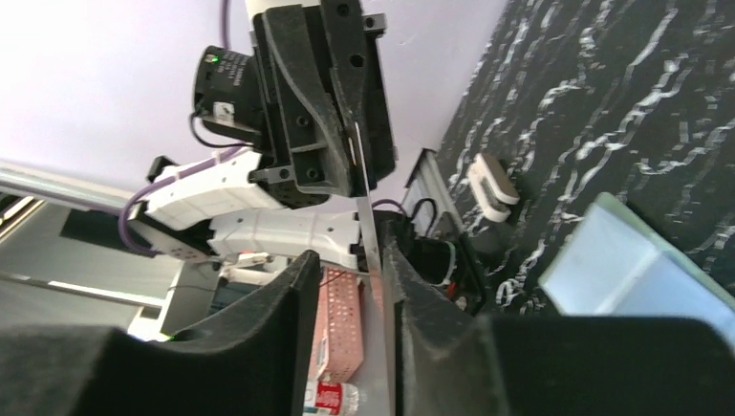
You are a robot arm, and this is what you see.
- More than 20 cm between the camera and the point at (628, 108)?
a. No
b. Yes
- b
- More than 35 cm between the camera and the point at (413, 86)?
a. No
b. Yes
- b
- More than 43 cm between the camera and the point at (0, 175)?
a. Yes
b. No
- a
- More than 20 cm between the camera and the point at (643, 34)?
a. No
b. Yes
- b
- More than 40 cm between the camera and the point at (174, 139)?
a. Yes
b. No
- a
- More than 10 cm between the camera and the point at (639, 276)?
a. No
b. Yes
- b
